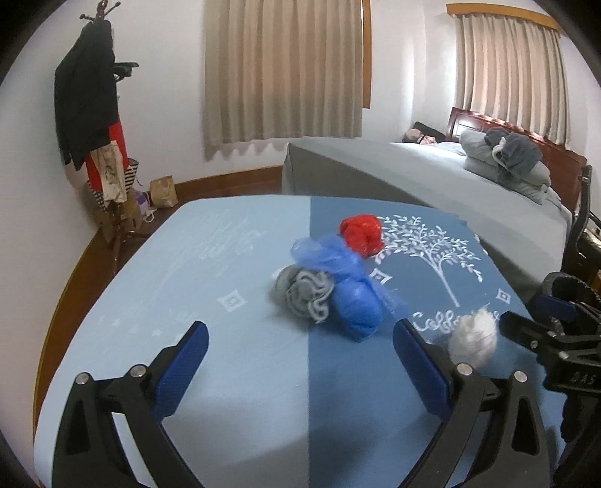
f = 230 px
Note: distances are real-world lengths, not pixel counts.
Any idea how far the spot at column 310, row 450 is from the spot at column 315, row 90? Around 225.2 cm.
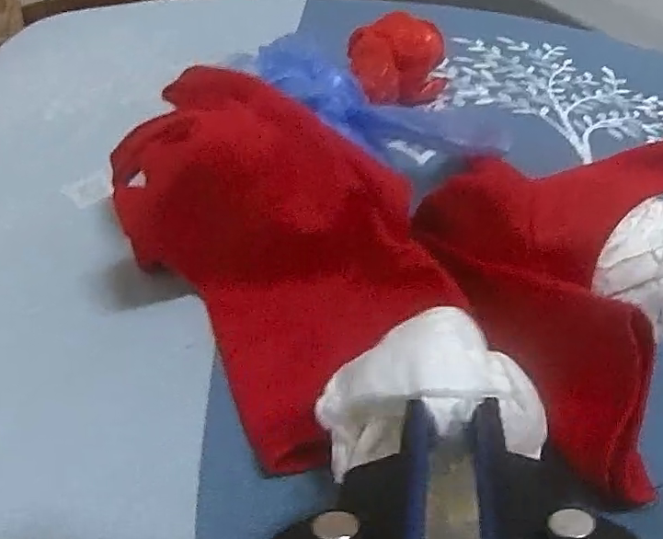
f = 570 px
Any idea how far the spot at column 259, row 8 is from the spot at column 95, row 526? Around 40.0 cm.
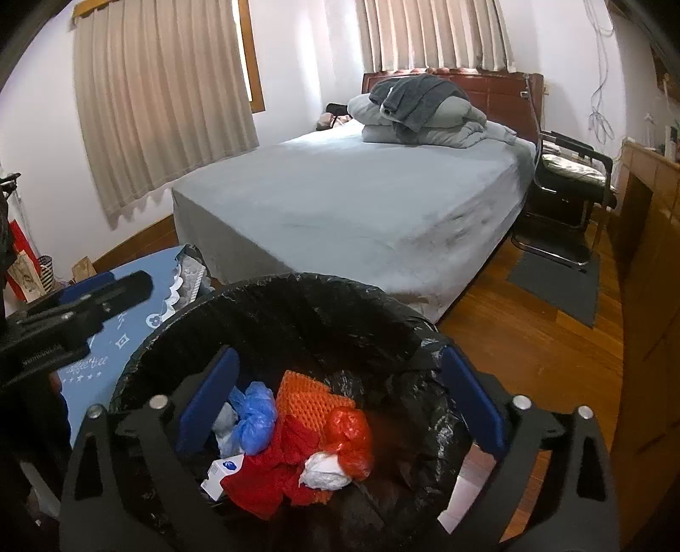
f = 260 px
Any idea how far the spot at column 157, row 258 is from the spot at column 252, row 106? Around 223.6 cm.
